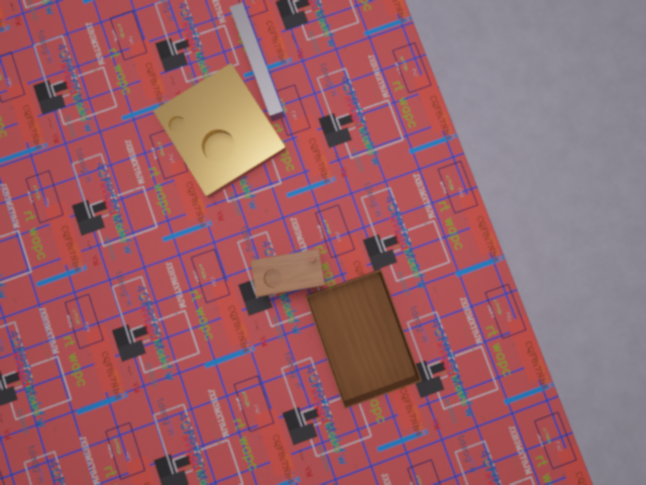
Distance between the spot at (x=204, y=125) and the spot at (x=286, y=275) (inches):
8.8
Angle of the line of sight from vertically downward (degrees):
4
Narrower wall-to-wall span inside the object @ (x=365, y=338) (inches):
3.8
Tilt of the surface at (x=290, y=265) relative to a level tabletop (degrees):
0
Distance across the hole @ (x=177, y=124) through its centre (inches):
0.8
